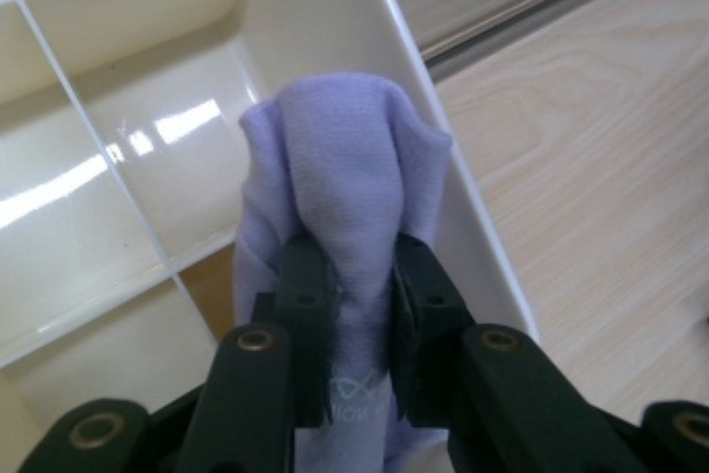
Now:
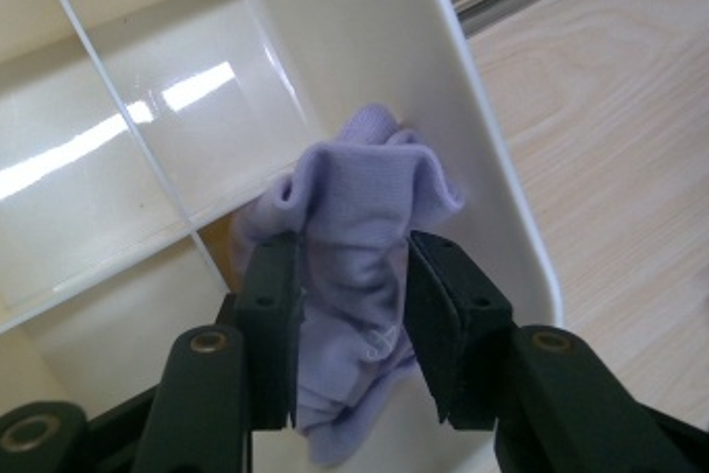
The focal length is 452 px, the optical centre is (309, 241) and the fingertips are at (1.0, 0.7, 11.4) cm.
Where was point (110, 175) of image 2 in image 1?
[94, 214]
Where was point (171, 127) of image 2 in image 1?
[152, 167]
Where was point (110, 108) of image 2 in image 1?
[93, 149]
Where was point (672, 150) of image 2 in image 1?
[648, 183]
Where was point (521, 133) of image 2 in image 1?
[500, 169]
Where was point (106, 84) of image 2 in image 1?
[87, 125]
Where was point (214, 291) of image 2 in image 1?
[197, 332]
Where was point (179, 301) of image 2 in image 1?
[163, 343]
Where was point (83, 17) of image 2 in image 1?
[68, 64]
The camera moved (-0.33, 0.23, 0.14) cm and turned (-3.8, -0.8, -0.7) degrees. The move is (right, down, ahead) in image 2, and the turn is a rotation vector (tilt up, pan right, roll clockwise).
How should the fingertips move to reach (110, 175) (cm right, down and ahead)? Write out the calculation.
In image 1: (94, 214)
Lens distortion: small
Corrected for the turn = (94, 214) rotated by (3.8, 0.8, 0.7) degrees = (101, 181)
Parallax in x = 101 - 110 = -9 px, too small to triangulate
Depth ~ 13.6 cm
Right of the camera = (x - centre x) * depth / focal length = (110 - 309) * 13.6 / 452 = -6.0 cm
Down from the camera = (y - centre y) * depth / focal length = (175 - 241) * 13.6 / 452 = -2.0 cm
From the fingertips = (right, down, depth) - fingertips = (-6.0, -2.0, 13.6) - (1.0, 0.7, 11.4) = (-7.0, -2.7, 2.2) cm
Between the fingers? no
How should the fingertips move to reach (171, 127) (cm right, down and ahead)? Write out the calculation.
In image 1: (152, 167)
Lens distortion: small, but the point shifts too little to triangulate reliably
Depth ~ 14.0 cm
Right of the camera = (x - centre x) * depth / focal length = (171 - 309) * 14.0 / 452 = -4.3 cm
Down from the camera = (y - centre y) * depth / focal length = (127 - 241) * 14.0 / 452 = -3.5 cm
From the fingertips = (right, down, depth) - fingertips = (-4.3, -3.5, 14.0) - (1.0, 0.7, 11.4) = (-5.3, -4.2, 2.6) cm
Between the fingers? no
